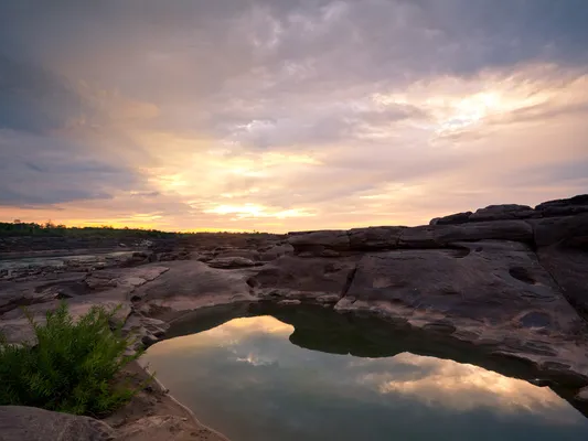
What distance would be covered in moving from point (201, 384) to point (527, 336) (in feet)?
34.6

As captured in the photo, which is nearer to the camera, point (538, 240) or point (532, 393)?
point (532, 393)

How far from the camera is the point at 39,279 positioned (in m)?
19.7

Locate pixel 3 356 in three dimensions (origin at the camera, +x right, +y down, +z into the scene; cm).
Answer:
(-484, 228, 550)

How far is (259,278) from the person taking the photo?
2210 centimetres

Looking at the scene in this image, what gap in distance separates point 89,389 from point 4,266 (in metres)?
43.4

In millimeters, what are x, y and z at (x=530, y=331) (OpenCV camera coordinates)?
(8011, 3778, 11480)

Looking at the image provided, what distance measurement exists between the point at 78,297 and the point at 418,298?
14.7 m

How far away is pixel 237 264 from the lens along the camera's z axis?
968 inches

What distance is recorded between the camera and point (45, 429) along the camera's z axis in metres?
3.89

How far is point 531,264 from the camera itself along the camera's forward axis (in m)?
14.4

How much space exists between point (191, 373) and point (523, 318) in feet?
37.5

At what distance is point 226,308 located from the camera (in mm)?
17490

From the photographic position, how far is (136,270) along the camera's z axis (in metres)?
21.7

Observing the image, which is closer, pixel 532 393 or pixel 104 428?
pixel 104 428

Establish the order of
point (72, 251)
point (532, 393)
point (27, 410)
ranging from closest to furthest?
point (27, 410)
point (532, 393)
point (72, 251)

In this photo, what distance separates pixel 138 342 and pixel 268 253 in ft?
64.1

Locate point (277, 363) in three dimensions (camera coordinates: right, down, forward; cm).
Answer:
(-50, 426, 993)

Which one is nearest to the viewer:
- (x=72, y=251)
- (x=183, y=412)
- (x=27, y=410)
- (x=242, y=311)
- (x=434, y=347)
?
(x=27, y=410)

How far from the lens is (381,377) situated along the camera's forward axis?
29.4 ft

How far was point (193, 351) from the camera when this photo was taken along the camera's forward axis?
1100cm

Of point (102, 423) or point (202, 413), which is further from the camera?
point (202, 413)

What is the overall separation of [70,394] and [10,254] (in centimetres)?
6038
